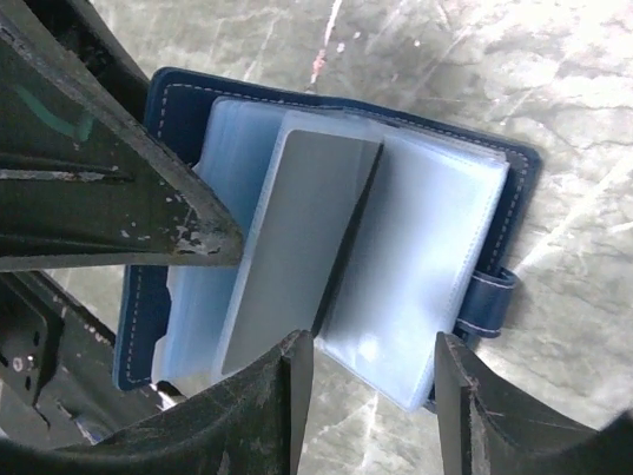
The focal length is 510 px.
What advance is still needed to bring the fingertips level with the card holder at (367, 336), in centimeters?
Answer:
2.8 cm
